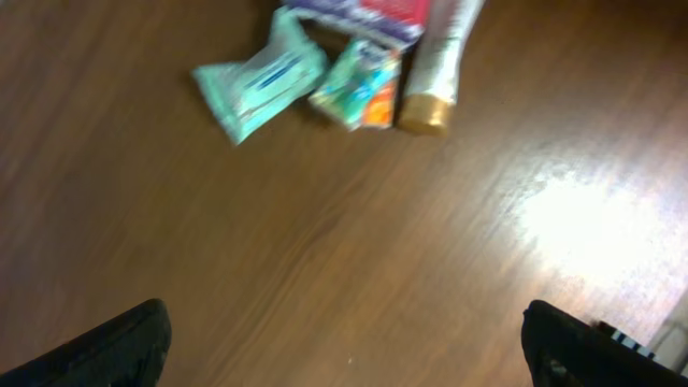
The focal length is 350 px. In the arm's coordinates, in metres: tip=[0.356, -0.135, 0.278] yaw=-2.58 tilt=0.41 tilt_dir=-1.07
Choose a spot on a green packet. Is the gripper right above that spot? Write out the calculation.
Green packet: at (249, 89)
Going straight down, the gripper lands at: (335, 218)
Error right in the image ≈ -0.082 m
Error up in the image ≈ 0.127 m
Image right, in the arm's axes = (cos(yaw), sin(yaw)) = (cos(-2.58), sin(-2.58)) = (-0.846, -0.533)
Image up, in the arm's axes = (-sin(yaw), cos(yaw)) = (0.533, -0.846)
Move = error right × image right + error up × image up = -0.082 × (-0.846, -0.533) + 0.127 × (0.533, -0.846) = (0.137, -0.064) m
Goal = tip + move = (0.356, -0.135) + (0.137, -0.064) = (0.493, -0.199) m
Length of the move = √(0.137² + (-0.064)²) = 0.151 m
Lined up (within 0.02 m)? 0.151 ≥ 0.02, so no
